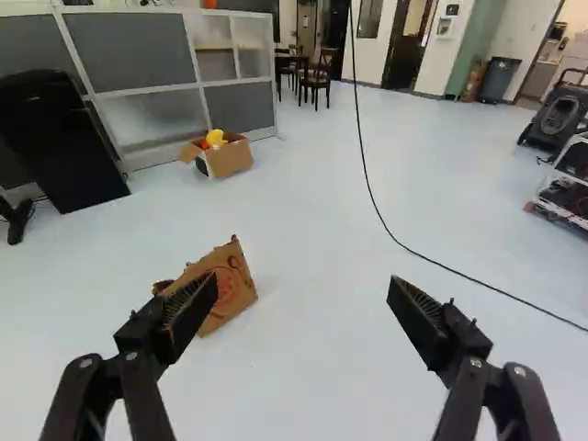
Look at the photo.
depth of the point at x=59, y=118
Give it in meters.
The distance between the lens and the point at x=59, y=118 is 1.43 m.
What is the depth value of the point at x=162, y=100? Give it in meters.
The depth of the point at x=162, y=100 is 2.09 m.
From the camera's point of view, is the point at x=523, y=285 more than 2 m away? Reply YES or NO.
NO
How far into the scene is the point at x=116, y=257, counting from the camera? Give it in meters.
The distance between the lens and the point at x=116, y=257 is 1.36 m.
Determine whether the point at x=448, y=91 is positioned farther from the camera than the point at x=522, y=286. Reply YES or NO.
YES
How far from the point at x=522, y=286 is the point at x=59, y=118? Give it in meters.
The straight-line distance between the point at x=59, y=118 and the point at x=522, y=286 is 3.07 m.
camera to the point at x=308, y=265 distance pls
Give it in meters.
The point at x=308, y=265 lies at roughly 1.33 m from the camera.
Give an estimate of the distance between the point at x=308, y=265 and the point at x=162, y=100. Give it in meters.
Taking depth into account, the point at x=308, y=265 and the point at x=162, y=100 are 2.15 m apart.
